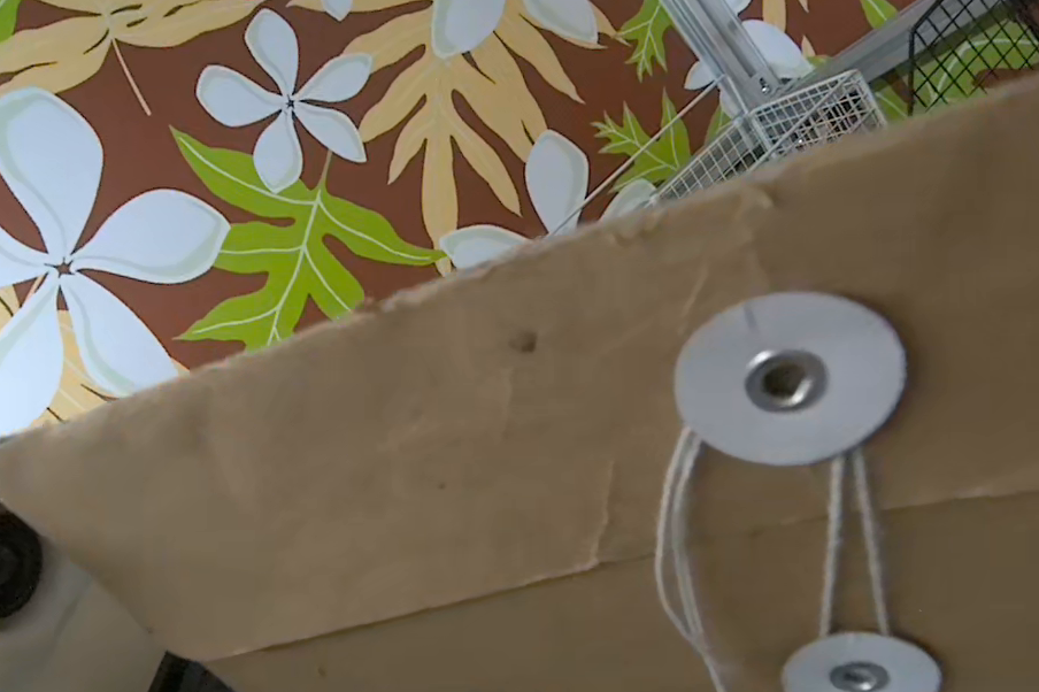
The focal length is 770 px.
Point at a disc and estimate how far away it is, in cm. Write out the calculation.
Location: (791, 369)
Endpoints: (675, 378), (905, 378)
Apparent size = 905 − 675 = 230 px
Real size ≈ 2.5 cm
Depth = focal length × real size ÷ apparent size = 770 × 2.5 ÷ 230 = 8.4 cm
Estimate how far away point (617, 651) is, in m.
0.131
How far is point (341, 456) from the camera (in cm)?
10.8
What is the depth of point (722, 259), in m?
0.080
